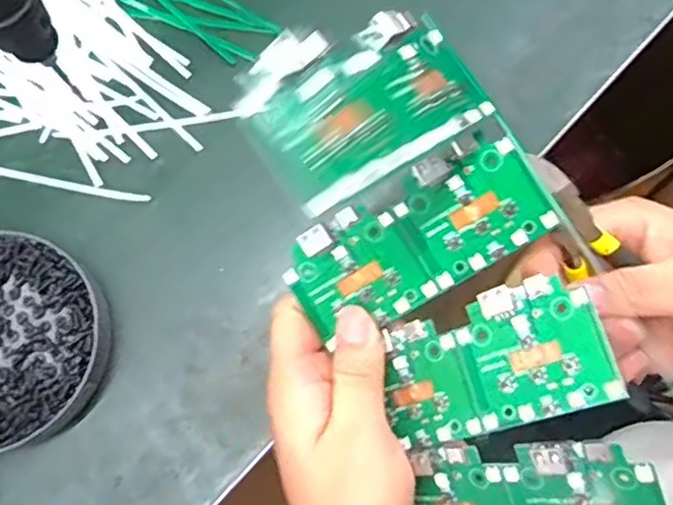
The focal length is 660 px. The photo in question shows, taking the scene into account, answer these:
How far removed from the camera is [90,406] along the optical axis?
34.3 centimetres

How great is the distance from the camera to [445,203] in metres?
0.288

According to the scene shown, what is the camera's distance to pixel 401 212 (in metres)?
0.292

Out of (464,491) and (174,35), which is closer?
(464,491)

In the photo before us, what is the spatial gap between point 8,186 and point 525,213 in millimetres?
289

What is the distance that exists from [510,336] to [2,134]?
0.311 m

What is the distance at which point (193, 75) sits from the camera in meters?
0.403

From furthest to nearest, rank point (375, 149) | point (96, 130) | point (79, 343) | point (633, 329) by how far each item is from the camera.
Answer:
point (96, 130) > point (79, 343) > point (633, 329) > point (375, 149)

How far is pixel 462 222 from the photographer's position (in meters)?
0.288

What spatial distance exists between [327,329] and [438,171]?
0.087 metres

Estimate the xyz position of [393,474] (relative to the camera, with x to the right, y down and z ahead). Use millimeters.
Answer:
(24, 92, 277)

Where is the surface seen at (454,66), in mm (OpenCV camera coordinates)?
(50, -78, 278)

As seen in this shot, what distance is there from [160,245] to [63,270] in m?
0.052

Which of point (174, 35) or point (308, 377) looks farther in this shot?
point (174, 35)

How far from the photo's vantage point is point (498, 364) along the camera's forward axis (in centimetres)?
27.4

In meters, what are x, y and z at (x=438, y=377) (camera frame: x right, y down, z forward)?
(0.045, 0.055, 0.290)

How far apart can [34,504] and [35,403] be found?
0.050 m

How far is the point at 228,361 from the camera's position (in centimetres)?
36.1

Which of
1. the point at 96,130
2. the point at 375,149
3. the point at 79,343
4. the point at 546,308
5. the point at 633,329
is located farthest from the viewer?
the point at 96,130

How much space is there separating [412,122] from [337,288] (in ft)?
0.293

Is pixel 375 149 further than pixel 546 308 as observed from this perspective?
No

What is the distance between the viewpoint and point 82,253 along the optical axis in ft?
1.227

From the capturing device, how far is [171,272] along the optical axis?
0.372 metres
